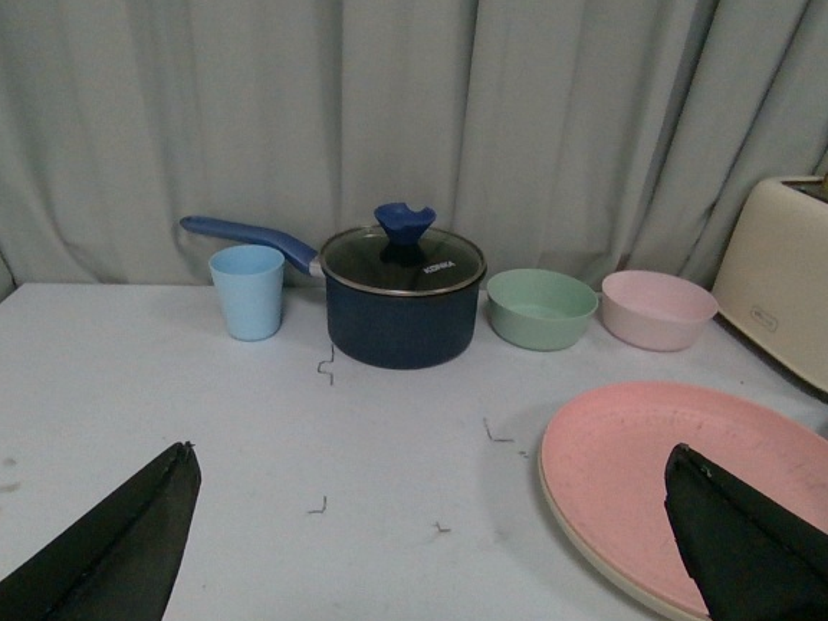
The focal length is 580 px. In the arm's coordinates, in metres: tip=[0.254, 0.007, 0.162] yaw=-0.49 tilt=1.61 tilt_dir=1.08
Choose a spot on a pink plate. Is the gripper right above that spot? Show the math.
Pink plate: pixel (627, 470)
Spot straight below the gripper: below the picture
Gap right in the picture: about 0.201 m
Gap up in the picture: about 0.260 m
Picture right, in the arm's axes = (cos(yaw), sin(yaw)) = (cos(-0.49), sin(-0.49)) = (0.882, -0.471)
Picture up, in the arm's axes = (-sin(yaw), cos(yaw)) = (0.471, 0.882)
Move = gap right * picture right + gap up * picture up = 0.201 * (0.882, -0.471) + 0.260 * (0.471, 0.882) = (0.300, 0.135) m
Goal = tip + move = (0.254, 0.007) + (0.300, 0.135) = (0.554, 0.142) m
Distance to move = sqrt(0.300^2 + 0.135^2) = 0.329 m
Lined up (within 0.02 m)? 0.329 >= 0.02, so no
